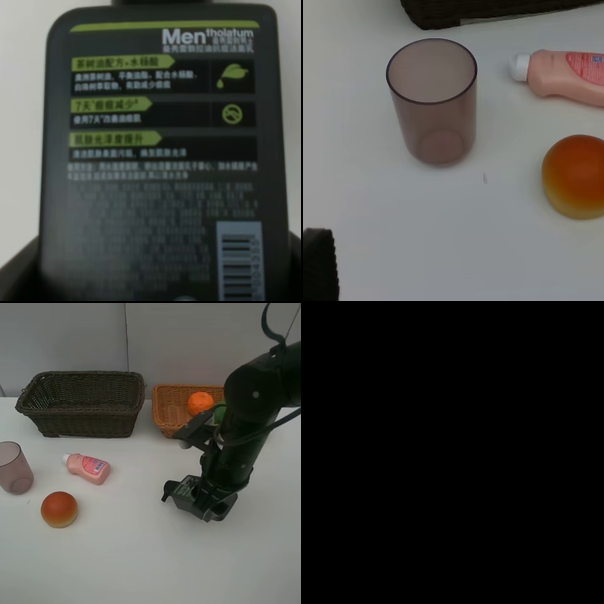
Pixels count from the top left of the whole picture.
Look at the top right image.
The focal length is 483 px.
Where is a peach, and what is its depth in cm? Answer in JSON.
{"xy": [584, 176], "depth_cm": 37.5}
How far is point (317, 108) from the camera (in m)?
0.467
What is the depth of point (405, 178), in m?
0.422
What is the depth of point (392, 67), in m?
0.365
